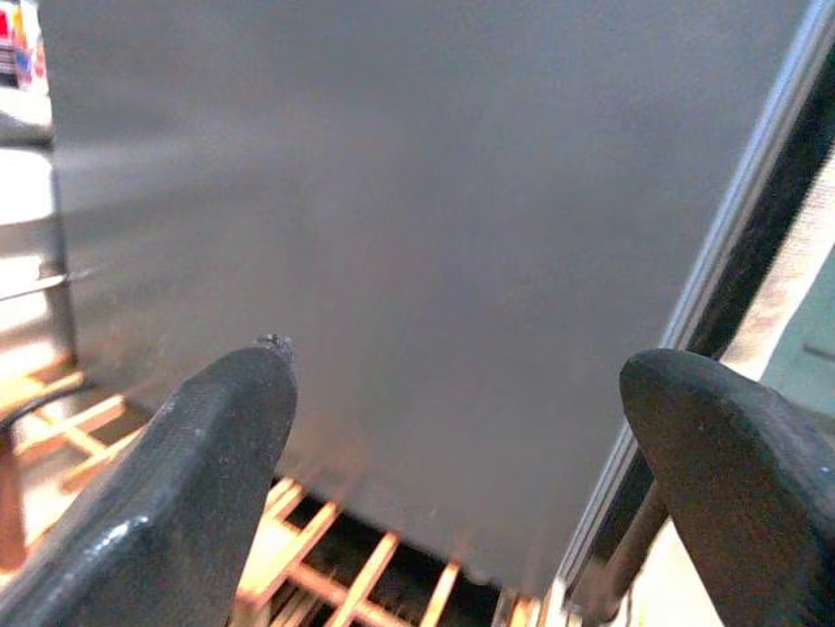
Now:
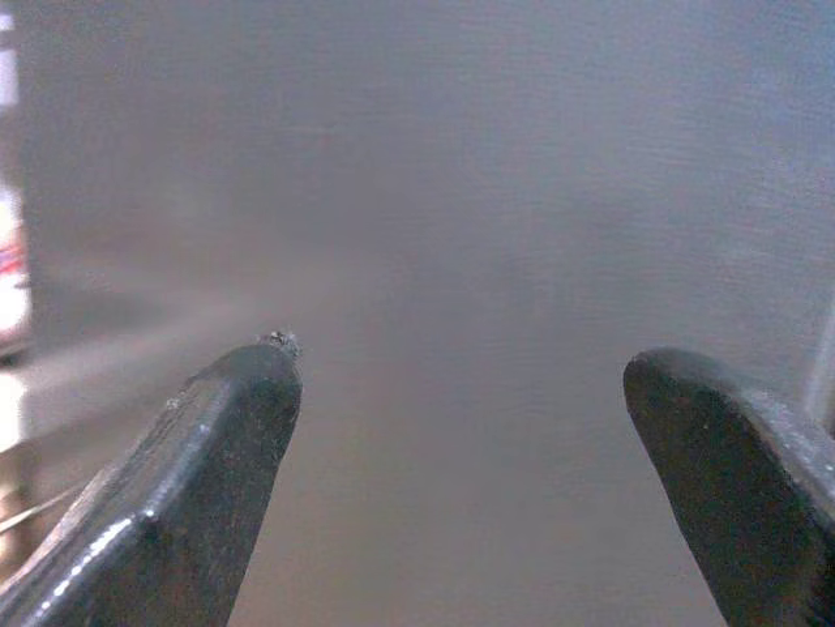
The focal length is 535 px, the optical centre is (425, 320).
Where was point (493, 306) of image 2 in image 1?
[472, 93]
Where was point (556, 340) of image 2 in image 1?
[520, 125]
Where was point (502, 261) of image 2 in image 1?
[483, 52]
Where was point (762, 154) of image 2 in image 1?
out of view
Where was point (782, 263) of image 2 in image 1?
[713, 60]
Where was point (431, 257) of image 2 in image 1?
[424, 47]
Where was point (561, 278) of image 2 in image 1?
[530, 69]
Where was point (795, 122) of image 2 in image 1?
out of view
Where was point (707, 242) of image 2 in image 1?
[654, 38]
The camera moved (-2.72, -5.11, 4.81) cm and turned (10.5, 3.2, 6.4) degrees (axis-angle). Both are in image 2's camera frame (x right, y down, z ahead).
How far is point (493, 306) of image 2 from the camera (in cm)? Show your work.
Match in image 1: (472, 93)
Lens distortion: small
With the camera's turn undone = (472, 93) rotated by (-10.5, -3.2, -6.4) degrees = (421, 200)
Shift in y = 200 - 306 = -106 px
Pixels from centre = 200 - 320 = -120 px
Depth = (focal length * move down - pixels from centre * move ahead) / shift = (535 * (-5.11) - (-120) * 4.81) / (-106) = (-2733.85 - (-577.2)) / (-106) = -2156.65 / (-106) = 20.3 cm
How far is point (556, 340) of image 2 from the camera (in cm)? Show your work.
Match in image 1: (520, 125)
Lens distortion: small
With the camera's turn undone = (520, 125) rotated by (-10.5, -3.2, -6.4) degrees = (470, 224)
Shift in y = 224 - 340 = -116 px
Pixels from centre = 224 - 320 = -96 px
Depth = (focal length * move down - pixels from centre * move ahead) / shift = (535 * (-5.11) - (-96) * 4.81) / (-116) = (-2733.85 - (-461.76)) / (-116) = -2272.09 / (-116) = 19.6 cm
